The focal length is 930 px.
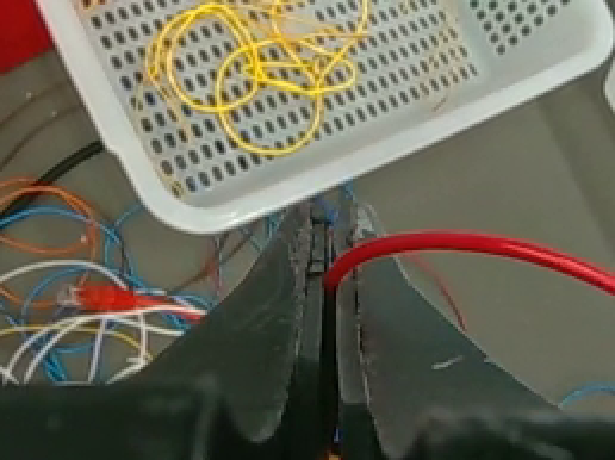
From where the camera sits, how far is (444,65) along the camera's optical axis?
0.69 m

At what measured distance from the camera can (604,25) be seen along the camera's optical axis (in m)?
0.61

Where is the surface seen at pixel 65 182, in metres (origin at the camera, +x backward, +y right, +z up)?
(-0.587, -0.151, 0.031)

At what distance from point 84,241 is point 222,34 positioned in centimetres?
17.2

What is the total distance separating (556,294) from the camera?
65.3 centimetres

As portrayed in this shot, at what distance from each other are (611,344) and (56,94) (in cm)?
41.1

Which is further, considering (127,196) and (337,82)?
(337,82)

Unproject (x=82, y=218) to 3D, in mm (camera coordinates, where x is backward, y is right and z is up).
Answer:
(-581, -139, 8)

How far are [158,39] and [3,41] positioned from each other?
9.9 centimetres

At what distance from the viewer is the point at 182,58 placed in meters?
0.62

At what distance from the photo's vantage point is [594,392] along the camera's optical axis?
63.1 cm

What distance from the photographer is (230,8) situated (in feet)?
2.10

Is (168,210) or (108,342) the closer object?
(168,210)

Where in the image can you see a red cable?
(554, 260)

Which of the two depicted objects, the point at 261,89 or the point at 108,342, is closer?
the point at 108,342

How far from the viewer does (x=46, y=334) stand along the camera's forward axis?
0.55 meters

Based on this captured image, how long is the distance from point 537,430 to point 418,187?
2.059 feet

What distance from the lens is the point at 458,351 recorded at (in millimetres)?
89
